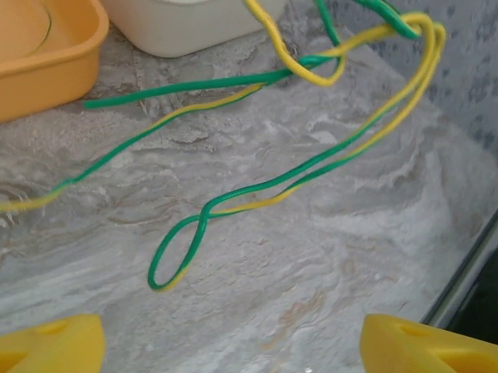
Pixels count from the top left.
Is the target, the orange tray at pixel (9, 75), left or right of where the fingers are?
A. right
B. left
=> B.
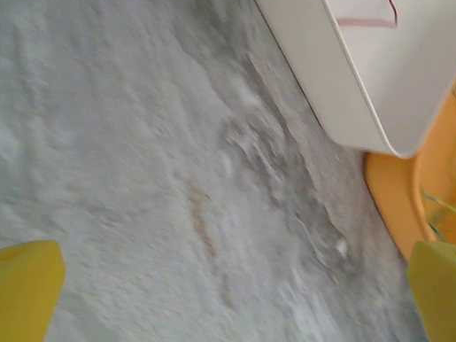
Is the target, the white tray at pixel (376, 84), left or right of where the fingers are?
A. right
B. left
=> A.
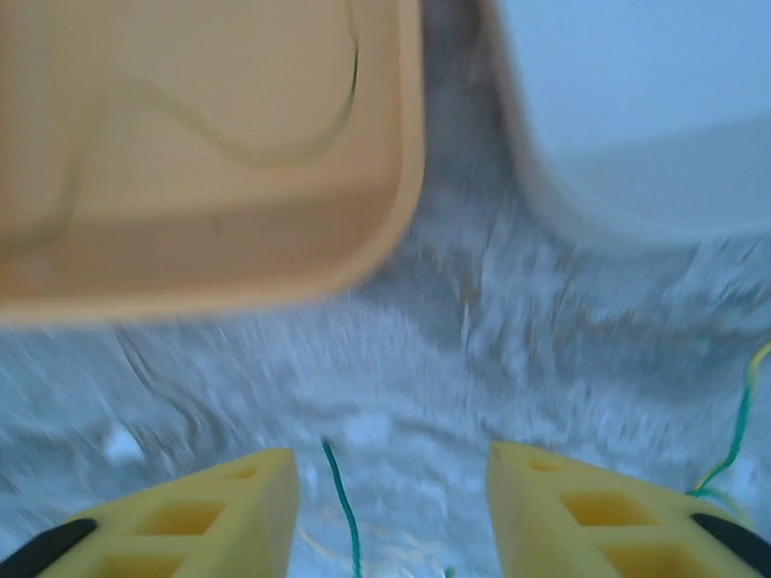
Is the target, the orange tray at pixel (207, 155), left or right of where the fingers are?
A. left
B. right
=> A.
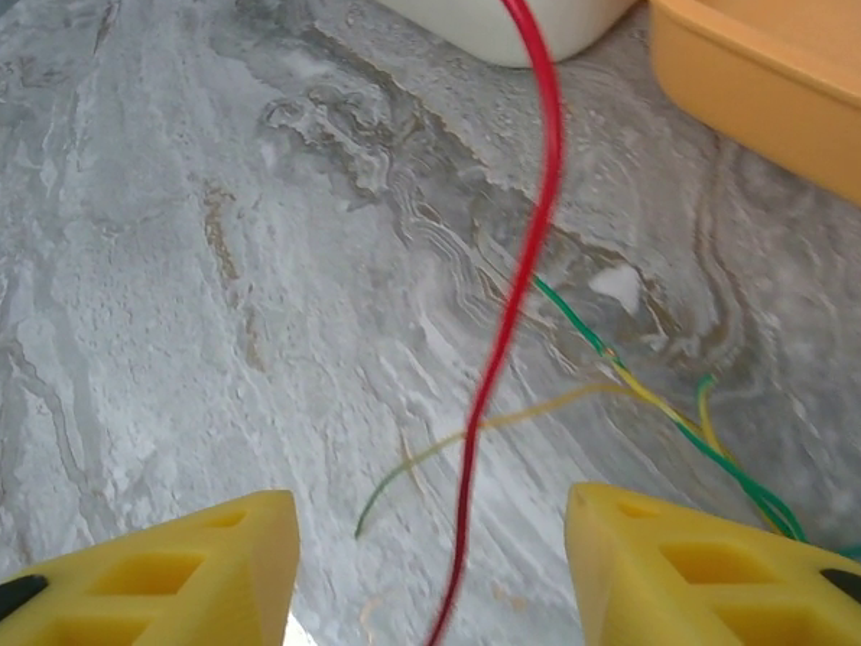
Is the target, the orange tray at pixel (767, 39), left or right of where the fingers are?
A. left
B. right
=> B.
